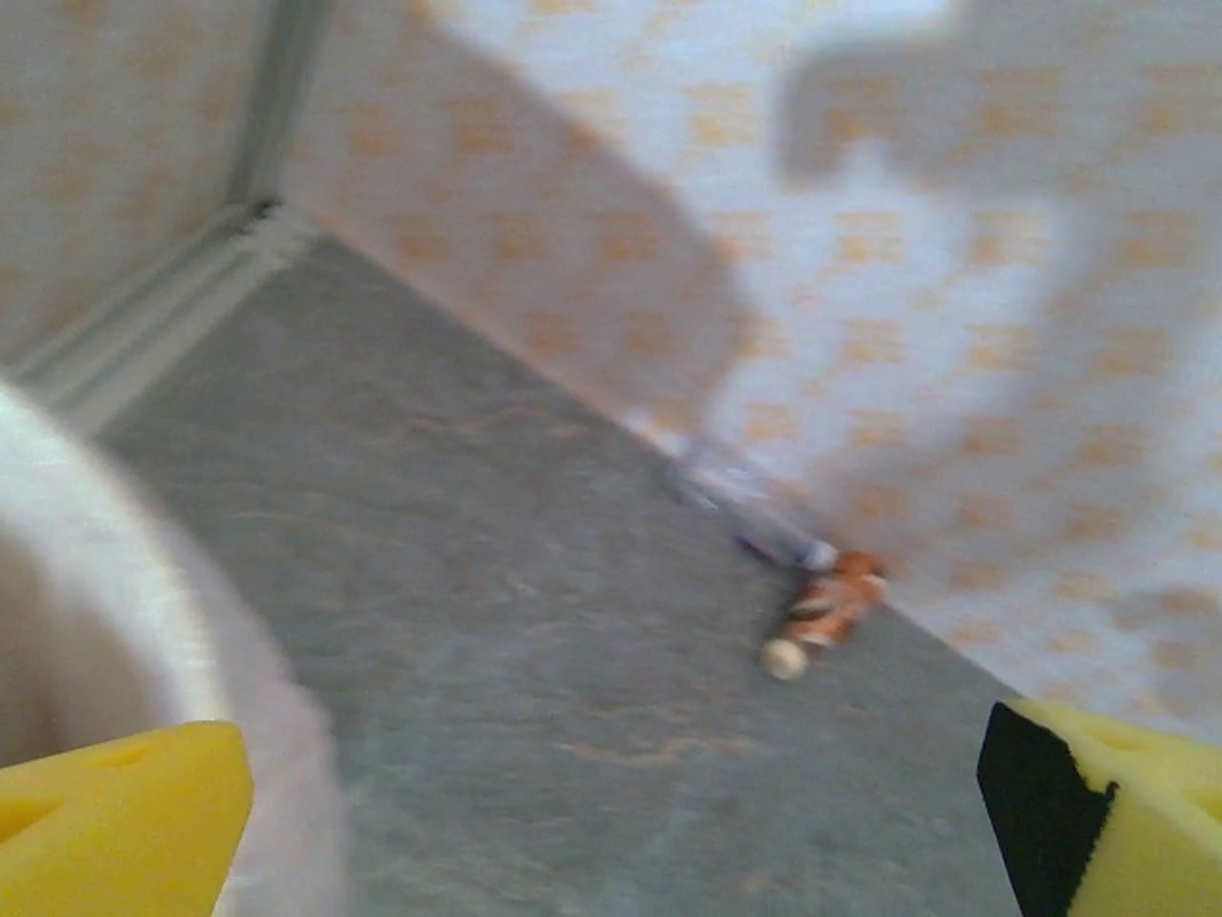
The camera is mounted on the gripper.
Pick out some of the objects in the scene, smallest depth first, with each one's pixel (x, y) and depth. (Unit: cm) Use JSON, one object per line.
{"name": "white round bin", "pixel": [113, 623], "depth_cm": 19.7}
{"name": "orange striped figurine", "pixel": [839, 597], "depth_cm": 70.3}
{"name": "clear plastic bottle", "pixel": [772, 524], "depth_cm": 72.6}

